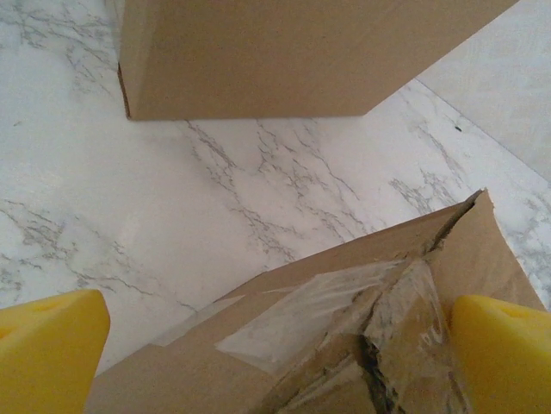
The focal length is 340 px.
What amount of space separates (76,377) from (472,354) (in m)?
0.100

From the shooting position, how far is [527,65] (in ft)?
1.205

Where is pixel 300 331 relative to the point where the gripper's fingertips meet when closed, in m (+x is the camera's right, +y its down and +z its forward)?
(0.006, 0.002, -0.010)

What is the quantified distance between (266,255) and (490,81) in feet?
1.152

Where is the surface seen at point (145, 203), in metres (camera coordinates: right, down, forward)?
(-0.084, -0.001, 0.221)

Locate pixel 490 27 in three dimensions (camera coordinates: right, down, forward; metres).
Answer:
(0.223, -0.184, 0.344)

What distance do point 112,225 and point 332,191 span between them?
0.587ft

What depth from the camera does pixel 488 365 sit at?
3.10 inches

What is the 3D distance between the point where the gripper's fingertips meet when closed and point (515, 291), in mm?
76

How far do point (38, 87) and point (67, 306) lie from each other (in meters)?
0.193

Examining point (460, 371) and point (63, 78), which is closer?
point (460, 371)

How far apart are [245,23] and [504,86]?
36.9 centimetres

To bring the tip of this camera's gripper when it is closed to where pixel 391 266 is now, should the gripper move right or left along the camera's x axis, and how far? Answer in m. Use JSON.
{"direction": "right", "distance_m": 0.030}

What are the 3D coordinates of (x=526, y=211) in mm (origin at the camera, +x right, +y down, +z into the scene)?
(337, 8, 446)

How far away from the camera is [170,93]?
0.696ft

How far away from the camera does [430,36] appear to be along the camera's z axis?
9.02 inches

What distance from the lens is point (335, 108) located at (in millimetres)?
307

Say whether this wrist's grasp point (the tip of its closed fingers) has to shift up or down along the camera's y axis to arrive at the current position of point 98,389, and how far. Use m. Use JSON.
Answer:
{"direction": "down", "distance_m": 0.058}

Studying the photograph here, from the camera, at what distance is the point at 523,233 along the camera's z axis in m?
0.426

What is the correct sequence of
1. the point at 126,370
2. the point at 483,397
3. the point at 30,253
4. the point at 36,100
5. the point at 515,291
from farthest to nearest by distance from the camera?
the point at 36,100 > the point at 30,253 > the point at 126,370 > the point at 515,291 > the point at 483,397

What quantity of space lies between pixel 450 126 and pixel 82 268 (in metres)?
0.427

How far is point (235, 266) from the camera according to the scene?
0.774 feet

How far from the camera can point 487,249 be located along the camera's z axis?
0.103m

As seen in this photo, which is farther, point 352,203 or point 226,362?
point 352,203

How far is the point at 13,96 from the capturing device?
0.203m

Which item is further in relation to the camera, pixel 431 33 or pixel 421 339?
pixel 431 33

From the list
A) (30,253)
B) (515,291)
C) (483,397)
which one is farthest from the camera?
(30,253)
